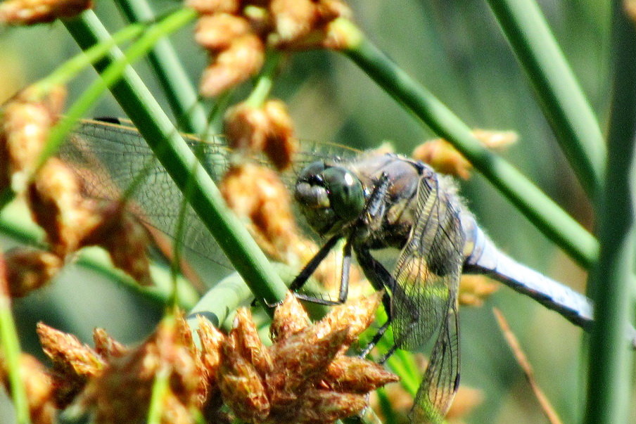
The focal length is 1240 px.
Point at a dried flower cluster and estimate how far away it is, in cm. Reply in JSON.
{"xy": [195, 393], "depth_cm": 13.8}
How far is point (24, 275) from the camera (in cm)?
14.3
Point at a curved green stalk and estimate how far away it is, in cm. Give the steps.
Location: (187, 171)
Edge pixels: (79, 19), (277, 300)
Span in pixels = √((277 − 79)² + (300 − 19)²) = 344 px
Physical span ≈ 4.0 cm
Distance = focal length × physical span / span in pixels = 1240 × 4.0 / 344 = 14.4 cm
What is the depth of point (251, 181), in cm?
14.2
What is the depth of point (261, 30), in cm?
14.8
